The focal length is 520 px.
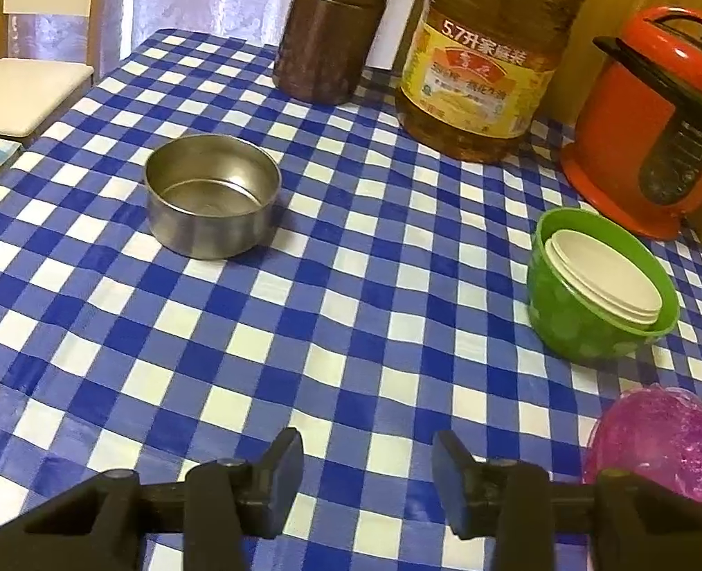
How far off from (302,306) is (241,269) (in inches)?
2.26

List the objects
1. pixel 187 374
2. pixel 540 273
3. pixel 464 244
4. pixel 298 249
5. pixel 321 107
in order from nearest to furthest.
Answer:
pixel 187 374
pixel 540 273
pixel 298 249
pixel 464 244
pixel 321 107

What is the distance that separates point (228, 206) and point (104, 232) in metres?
0.112

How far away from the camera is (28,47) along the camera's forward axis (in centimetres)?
146.2

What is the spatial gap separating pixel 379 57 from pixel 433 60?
0.659 feet

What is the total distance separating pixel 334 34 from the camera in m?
0.555

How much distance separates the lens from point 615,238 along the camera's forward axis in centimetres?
44.5

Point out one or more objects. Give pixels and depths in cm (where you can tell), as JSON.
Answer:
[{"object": "brown canister", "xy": [331, 21], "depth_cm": 54.2}, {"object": "green bowl", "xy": [577, 323], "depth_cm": 36.9}, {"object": "large oil bottle", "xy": [488, 34], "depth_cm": 48.1}, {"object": "pink glass dish", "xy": [671, 451]}, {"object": "red pressure cooker", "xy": [660, 118], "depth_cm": 48.8}, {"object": "steel bowl", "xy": [210, 195], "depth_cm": 44.2}]

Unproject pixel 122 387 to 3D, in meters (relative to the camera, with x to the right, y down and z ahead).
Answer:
(-0.147, 0.063, 0.304)

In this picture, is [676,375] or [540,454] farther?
[676,375]

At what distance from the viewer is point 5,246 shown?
34.9 cm

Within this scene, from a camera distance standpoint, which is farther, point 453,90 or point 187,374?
point 453,90

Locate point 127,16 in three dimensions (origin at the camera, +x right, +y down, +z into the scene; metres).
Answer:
(-0.743, -0.896, 1.426)

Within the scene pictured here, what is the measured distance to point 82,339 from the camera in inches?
12.50

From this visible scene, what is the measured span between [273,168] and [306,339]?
150 mm

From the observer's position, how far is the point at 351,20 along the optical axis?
0.545 metres

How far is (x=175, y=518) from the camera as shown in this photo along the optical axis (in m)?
0.090

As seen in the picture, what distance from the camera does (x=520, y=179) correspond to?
609 mm
